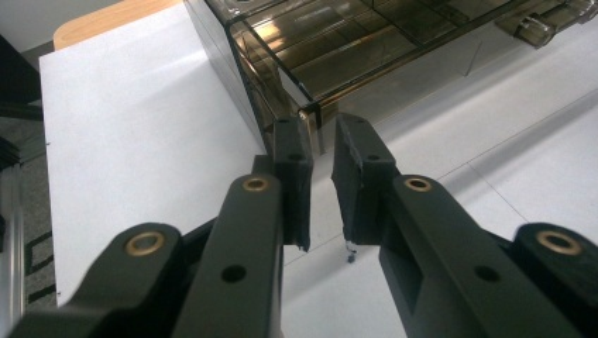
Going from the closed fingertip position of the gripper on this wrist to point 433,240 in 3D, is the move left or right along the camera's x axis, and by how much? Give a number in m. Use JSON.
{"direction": "right", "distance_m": 0.022}

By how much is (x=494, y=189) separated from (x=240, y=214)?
0.549ft

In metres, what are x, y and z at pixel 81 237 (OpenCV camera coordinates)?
(-0.136, 0.043, 0.189)

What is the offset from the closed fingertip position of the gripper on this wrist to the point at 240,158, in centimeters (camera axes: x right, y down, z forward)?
(-4.4, -0.3, 10.0)

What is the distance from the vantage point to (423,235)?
0.205 feet

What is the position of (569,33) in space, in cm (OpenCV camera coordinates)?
(20.7, -10.5, 23.4)

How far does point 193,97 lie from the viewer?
243 millimetres

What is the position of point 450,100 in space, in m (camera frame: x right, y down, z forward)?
(0.106, -0.048, 0.214)

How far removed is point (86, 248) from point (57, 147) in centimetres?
9.6

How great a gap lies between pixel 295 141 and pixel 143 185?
15.2 cm

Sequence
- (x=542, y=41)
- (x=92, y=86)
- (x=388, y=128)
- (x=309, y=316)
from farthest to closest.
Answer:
1. (x=92, y=86)
2. (x=388, y=128)
3. (x=309, y=316)
4. (x=542, y=41)

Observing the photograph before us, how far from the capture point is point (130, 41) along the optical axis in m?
0.29

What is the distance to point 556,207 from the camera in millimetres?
168

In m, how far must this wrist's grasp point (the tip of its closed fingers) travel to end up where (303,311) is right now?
0.09

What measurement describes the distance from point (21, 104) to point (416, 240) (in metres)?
1.31

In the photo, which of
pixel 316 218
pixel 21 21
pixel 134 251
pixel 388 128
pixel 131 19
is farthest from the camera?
pixel 21 21

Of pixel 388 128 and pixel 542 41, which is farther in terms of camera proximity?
pixel 388 128

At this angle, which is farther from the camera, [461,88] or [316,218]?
[461,88]

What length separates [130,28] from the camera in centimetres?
30.5

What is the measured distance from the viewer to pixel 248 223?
2.57 inches

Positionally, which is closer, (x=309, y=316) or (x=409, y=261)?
(x=409, y=261)

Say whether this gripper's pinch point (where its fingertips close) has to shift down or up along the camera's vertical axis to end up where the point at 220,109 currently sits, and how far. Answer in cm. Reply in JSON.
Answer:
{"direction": "up", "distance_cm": 4.1}

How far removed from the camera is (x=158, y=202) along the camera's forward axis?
197 millimetres

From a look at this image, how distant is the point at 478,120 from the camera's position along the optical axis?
0.20 metres

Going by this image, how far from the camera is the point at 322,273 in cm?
16.3

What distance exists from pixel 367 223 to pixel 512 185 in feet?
0.45
